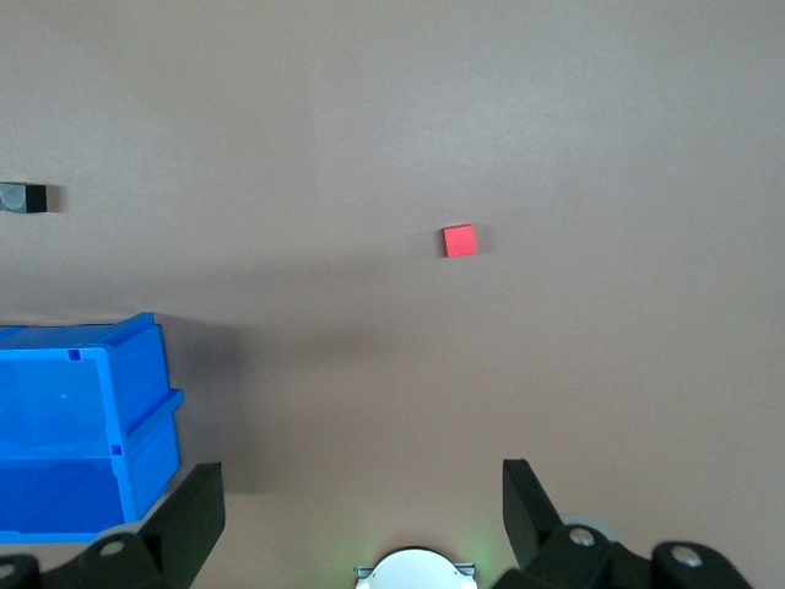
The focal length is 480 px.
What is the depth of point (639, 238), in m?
0.601
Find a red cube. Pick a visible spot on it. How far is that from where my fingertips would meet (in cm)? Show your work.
Where the fingertips would meet: at (364, 469), depth ≈ 16.4 cm
Red cube: at (459, 239), depth ≈ 58.5 cm
Forward = object depth - fingertip depth = 58.5 - 16.4 = 42.1 cm
Right of the fingertips ≈ 8.9 cm
Down from the fingertips ≈ -12.9 cm
Straight-line distance = √(forward² + right² + down²) = √(42.1² + 8.9² + (-12.9)²) = 44.9 cm
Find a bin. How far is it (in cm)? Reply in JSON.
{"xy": [74, 419], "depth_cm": 69.4}
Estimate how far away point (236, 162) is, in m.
0.603
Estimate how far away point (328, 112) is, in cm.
58.3
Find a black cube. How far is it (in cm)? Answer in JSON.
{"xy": [21, 198], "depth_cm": 58.8}
